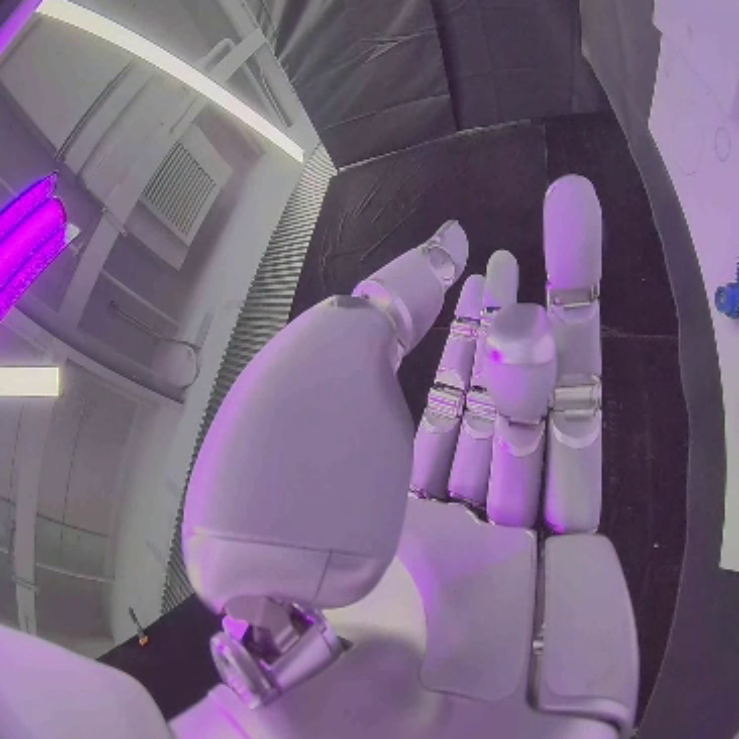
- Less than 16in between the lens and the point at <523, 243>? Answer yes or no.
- no
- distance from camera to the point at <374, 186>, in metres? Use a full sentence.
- The camera sees the point at <374, 186> at a depth of 1.224m.
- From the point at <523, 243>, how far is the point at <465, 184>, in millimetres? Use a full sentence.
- The estimated distance from the point at <465, 184> to the point at <523, 243> is 345mm.
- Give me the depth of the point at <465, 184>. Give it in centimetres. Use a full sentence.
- From the lens, the point at <465, 184> is about 93.8cm away.
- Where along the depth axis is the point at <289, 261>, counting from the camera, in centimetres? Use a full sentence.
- In this image, the depth of the point at <289, 261> is roughly 137.2cm.
